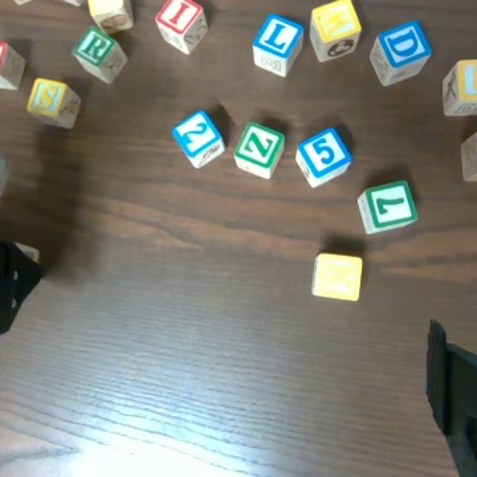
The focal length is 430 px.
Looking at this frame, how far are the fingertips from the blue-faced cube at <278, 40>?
Roughly 0.311 m.

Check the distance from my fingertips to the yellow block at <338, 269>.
Roughly 0.235 m.

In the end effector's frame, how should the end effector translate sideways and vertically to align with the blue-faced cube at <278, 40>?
0.062 m right / 0.071 m up.

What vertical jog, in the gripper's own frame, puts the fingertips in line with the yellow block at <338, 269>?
0.078 m down.

